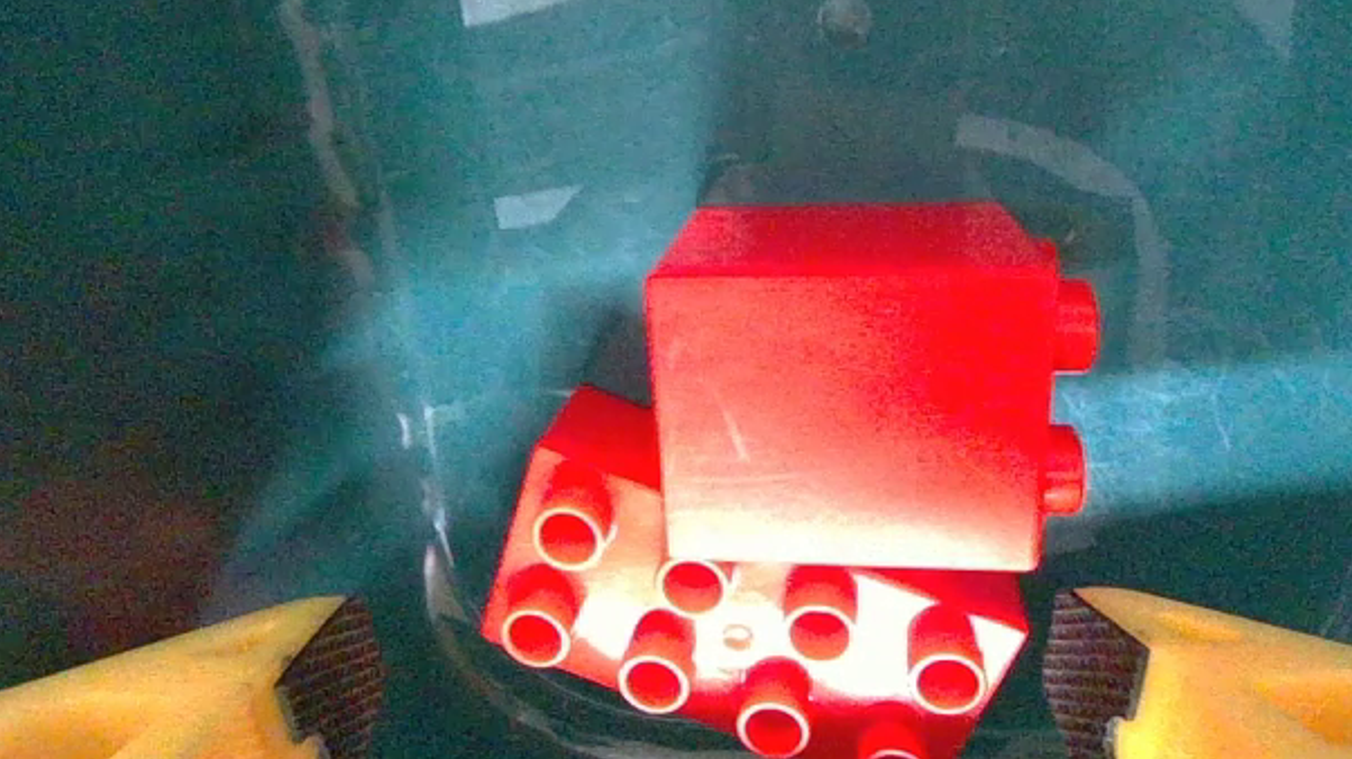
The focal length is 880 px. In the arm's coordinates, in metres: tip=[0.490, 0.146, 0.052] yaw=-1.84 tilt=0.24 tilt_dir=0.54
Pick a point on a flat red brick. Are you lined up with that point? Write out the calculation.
Flat red brick: pixel (753, 663)
Spot straight below the gripper: (723, 595)
Error right in the picture ~ 0.004 m
Error up in the picture ~ -0.009 m
Picture right, in the arm's axes = (cos(yaw), sin(yaw)) = (cos(-1.84), sin(-1.84)) = (-0.266, -0.964)
Picture up, in the arm's axes = (-sin(yaw), cos(yaw)) = (0.964, -0.266)
Move = error right * picture right + error up * picture up = 0.004 * (-0.266, -0.964) + (-0.009) * (0.964, -0.266) = (-0.010, -0.001) m
Goal = tip + move = (0.490, 0.146) + (-0.010, -0.001) = (0.480, 0.145) m
Distance to move = sqrt((-0.010)**2 + (-0.001)**2) = 0.010 m
Lined up (within 0.02 m)? 0.010 < 0.02, so yes
